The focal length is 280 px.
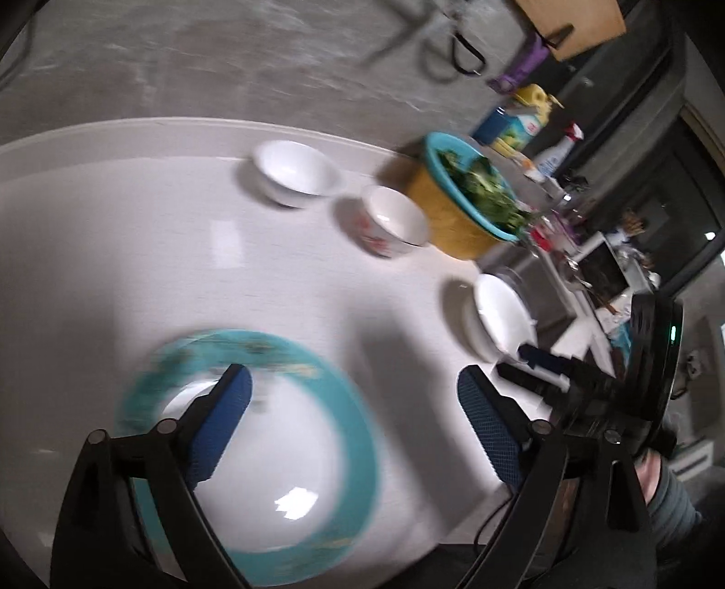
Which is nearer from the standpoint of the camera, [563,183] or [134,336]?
[134,336]

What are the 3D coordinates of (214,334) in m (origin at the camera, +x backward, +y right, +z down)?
(-0.215, -0.126, 0.034)

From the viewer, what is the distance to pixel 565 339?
0.774 metres

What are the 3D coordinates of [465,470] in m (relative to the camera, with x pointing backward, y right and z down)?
(-0.290, 0.132, 0.222)

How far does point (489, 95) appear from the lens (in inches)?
16.10

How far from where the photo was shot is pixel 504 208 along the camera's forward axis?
0.403m

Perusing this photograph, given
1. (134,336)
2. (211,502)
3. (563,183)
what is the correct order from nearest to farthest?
(211,502) → (134,336) → (563,183)

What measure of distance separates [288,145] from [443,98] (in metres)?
0.288

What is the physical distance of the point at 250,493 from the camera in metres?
0.172

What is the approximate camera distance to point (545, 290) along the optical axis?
1.008 m

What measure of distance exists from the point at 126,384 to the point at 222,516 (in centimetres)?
13.2

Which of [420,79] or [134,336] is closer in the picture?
[134,336]

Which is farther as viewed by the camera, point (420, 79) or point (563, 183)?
point (563, 183)

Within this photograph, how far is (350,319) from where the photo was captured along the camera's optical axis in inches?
12.68

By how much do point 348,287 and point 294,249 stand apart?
80 millimetres

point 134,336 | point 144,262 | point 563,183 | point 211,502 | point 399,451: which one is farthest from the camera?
point 563,183

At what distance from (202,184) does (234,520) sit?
14.68 inches

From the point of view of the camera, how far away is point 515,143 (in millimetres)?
594

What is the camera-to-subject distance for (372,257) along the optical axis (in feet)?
1.310

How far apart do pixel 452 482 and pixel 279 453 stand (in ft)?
0.698

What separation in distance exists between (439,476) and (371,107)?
20.73 inches

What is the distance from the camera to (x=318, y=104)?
34.8 cm

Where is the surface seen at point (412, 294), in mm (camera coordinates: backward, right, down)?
(-401, 71, 1)
